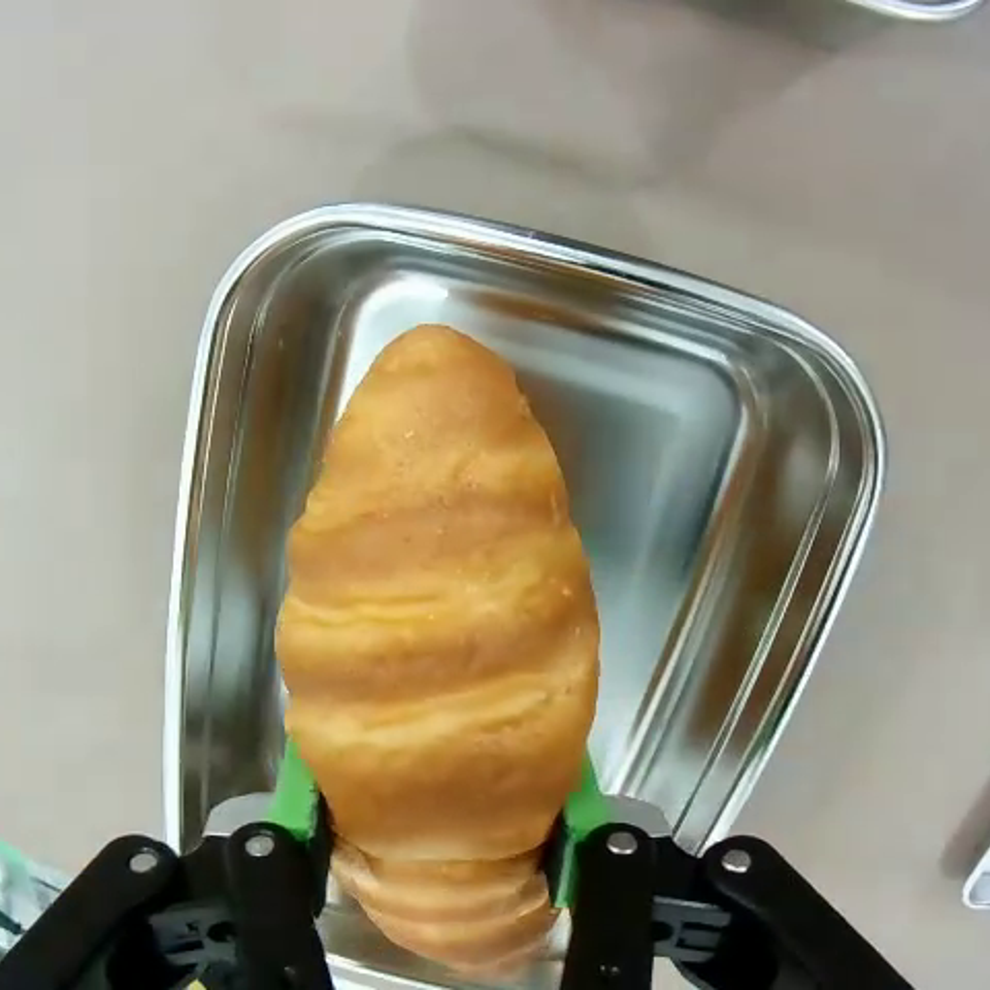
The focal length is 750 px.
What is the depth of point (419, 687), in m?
0.10
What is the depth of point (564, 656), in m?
0.11
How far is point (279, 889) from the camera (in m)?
0.09
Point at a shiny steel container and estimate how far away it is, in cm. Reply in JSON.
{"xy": [712, 427], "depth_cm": 17.0}
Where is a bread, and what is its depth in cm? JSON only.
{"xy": [438, 628], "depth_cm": 10.3}
